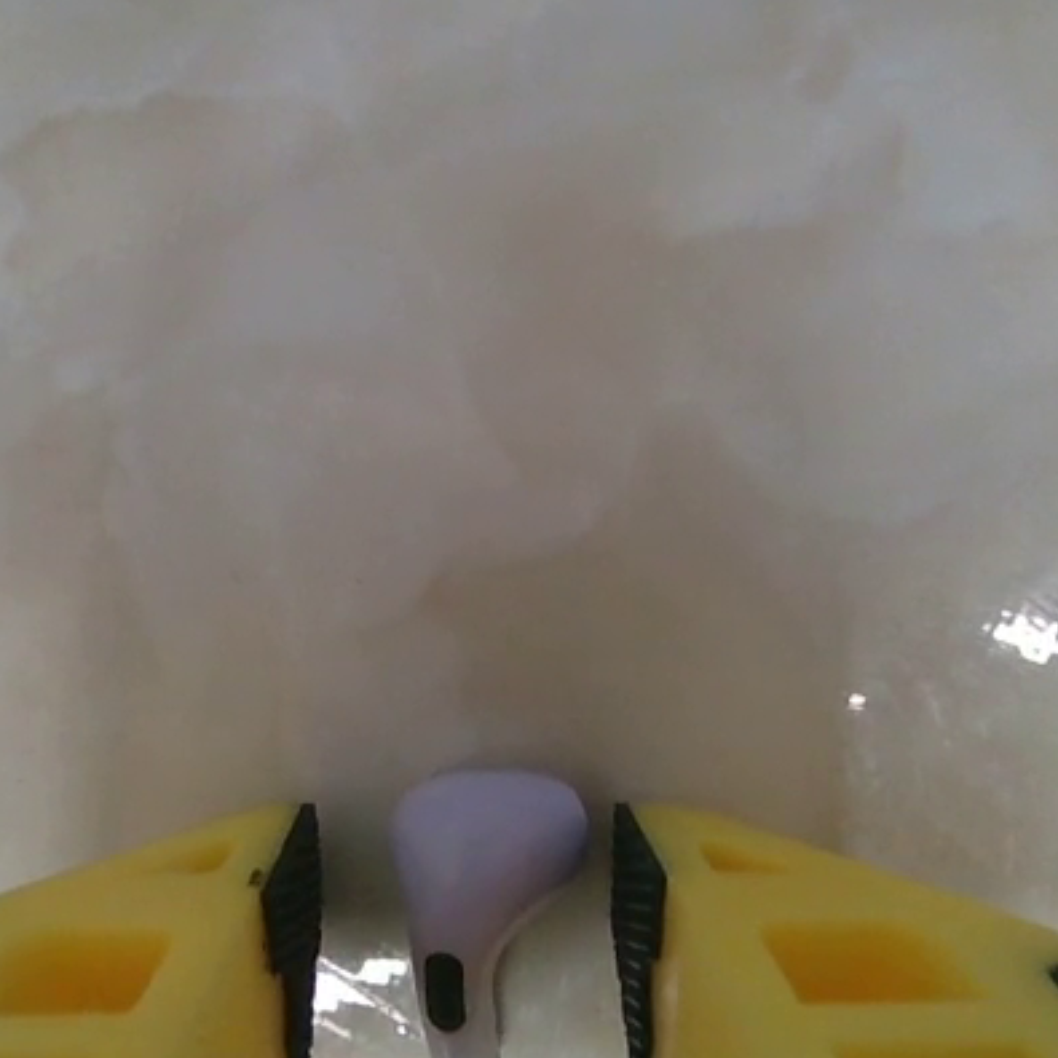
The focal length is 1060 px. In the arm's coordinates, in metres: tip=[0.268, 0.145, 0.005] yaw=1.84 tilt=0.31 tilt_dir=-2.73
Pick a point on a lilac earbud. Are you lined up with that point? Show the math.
Lilac earbud: pixel (483, 842)
Going straight down, the gripper lands at: (471, 856)
Offset right in the picture ≈ 0.002 m
Offset up in the picture ≈ 0.007 m
Picture right, in the arm's axes = (cos(yaw), sin(yaw)) = (cos(1.84), sin(1.84)) = (-0.266, 0.964)
Picture up, in the arm's axes = (-sin(yaw), cos(yaw)) = (-0.964, -0.266)
Move = offset right * picture right + offset up * picture up = 0.002 * (-0.266, 0.964) + 0.007 * (-0.964, -0.266) = (-0.007, 0.000) m
New position = tip + move = (0.268, 0.145) + (-0.007, 0.000) = (0.261, 0.145) m
Distance to move = sqrt((-0.007)^2 + 0.000^2) = 0.007 m
Lined up (within 0.02 m)? 0.007 < 0.02, so yes
